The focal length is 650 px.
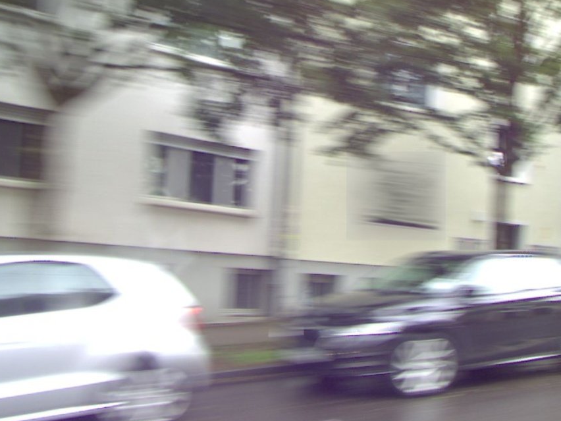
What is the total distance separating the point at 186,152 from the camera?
44.3 ft

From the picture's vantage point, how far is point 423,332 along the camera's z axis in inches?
263

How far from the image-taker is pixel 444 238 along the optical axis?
16165 millimetres

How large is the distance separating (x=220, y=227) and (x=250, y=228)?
750 mm

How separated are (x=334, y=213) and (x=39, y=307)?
34.5 ft

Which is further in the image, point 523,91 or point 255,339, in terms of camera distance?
point 523,91

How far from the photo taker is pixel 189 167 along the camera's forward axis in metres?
13.5

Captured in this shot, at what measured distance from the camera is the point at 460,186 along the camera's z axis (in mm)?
16446

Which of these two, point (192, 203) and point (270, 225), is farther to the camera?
point (270, 225)

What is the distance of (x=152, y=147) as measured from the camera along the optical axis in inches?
516

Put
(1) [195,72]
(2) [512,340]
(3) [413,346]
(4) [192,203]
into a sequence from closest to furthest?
(3) [413,346] → (2) [512,340] → (1) [195,72] → (4) [192,203]

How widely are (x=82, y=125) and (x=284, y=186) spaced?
4.62m

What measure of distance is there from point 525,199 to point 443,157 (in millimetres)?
2822

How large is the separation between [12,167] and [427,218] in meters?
9.81

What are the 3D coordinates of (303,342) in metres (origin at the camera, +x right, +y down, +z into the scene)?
(0.24, 1.32, 6.75)

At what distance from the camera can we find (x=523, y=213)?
17.3 metres

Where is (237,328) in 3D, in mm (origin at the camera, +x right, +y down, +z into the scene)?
(-805, 2080, 11854)

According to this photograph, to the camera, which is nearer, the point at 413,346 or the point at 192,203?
the point at 413,346

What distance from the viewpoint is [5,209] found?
1089 centimetres

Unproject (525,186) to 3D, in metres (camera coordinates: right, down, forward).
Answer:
(6.44, -0.61, 17.39)

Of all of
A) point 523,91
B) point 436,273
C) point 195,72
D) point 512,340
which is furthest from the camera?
point 523,91

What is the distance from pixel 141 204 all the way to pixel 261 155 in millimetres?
3047

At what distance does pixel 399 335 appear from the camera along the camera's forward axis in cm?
655
